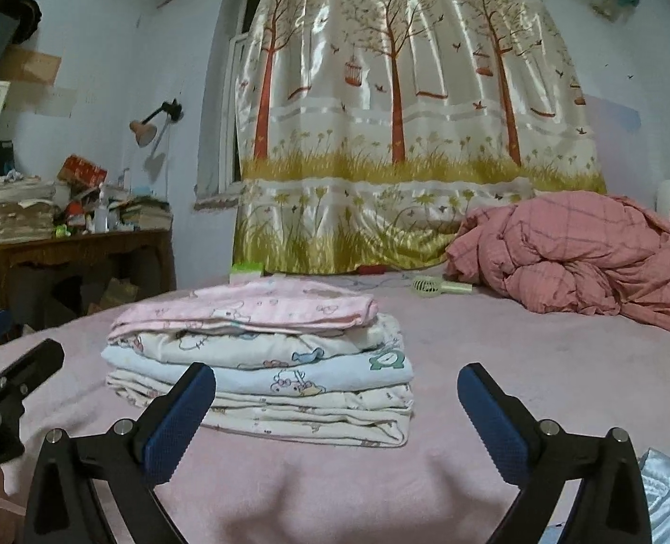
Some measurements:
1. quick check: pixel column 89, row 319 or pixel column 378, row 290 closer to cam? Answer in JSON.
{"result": "pixel column 89, row 319"}
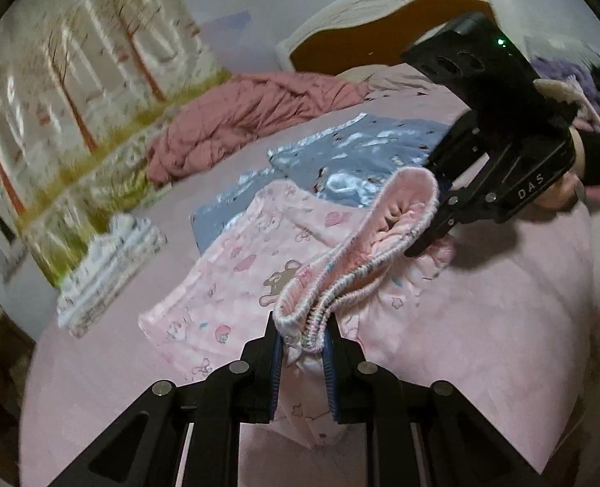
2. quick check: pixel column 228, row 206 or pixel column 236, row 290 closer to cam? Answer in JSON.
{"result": "pixel column 236, row 290"}
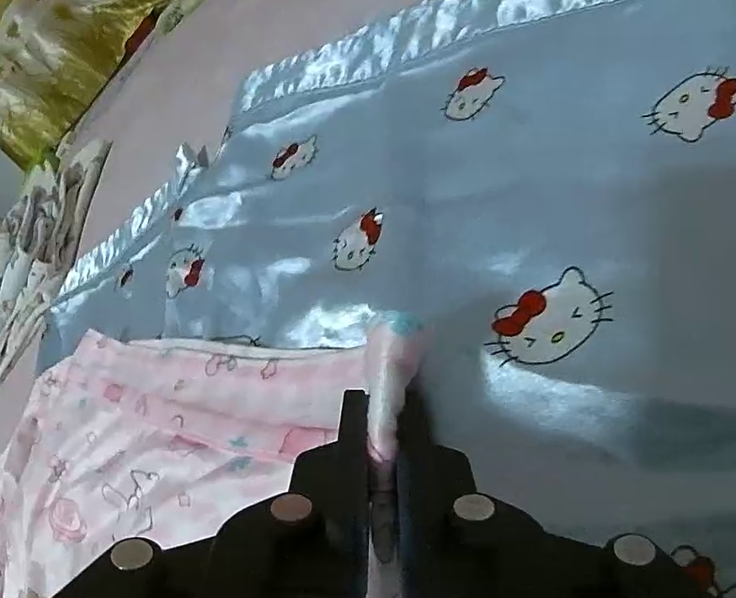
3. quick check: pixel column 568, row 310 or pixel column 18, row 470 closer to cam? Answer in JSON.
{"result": "pixel column 568, row 310"}
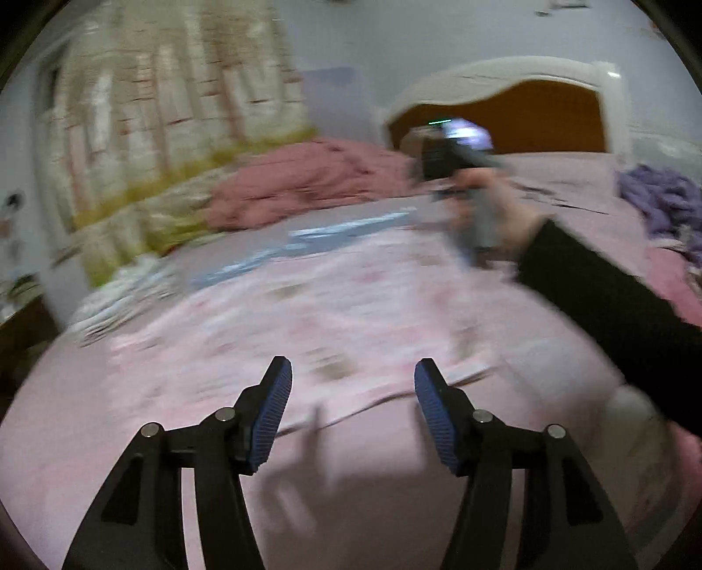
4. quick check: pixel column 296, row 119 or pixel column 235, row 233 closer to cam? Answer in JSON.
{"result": "pixel column 235, row 233"}
